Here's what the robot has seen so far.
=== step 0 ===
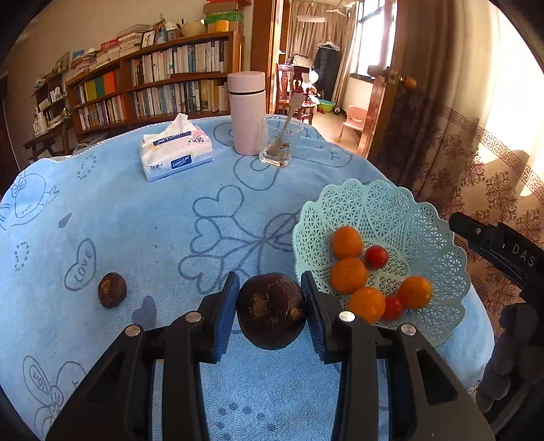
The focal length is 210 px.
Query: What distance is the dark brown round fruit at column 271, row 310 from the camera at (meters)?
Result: about 0.093 m
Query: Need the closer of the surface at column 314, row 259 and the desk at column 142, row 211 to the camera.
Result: the surface at column 314, row 259
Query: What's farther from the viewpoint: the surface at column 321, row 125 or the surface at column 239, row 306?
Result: the surface at column 321, row 125
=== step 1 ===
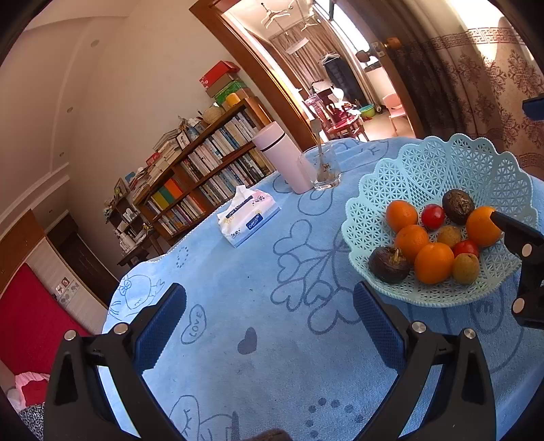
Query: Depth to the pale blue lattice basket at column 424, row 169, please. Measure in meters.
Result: about 0.212 m
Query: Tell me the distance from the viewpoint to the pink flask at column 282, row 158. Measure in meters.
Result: about 0.405 m
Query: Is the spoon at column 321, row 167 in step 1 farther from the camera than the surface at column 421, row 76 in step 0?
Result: no
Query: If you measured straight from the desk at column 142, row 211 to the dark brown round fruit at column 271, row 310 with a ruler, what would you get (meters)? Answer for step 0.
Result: about 0.255 m
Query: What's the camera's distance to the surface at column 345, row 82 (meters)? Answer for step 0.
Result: about 3.400 m
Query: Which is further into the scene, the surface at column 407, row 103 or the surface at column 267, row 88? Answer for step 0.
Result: the surface at column 267, row 88
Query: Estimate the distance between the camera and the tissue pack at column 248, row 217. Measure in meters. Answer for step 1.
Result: about 0.420 m
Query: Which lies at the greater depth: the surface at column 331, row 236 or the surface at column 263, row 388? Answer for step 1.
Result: the surface at column 331, row 236
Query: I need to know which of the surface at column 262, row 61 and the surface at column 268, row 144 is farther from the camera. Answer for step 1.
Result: the surface at column 262, row 61
